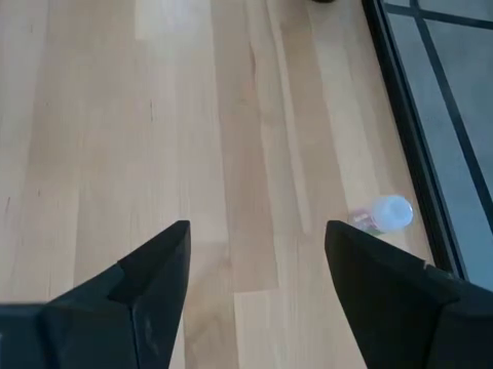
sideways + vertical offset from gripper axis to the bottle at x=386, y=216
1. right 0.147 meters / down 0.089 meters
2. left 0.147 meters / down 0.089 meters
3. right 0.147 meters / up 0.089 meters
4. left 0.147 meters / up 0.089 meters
1. right 0.147 meters / down 0.089 meters
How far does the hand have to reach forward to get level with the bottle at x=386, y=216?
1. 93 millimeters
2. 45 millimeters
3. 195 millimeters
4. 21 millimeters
3. 195 millimeters
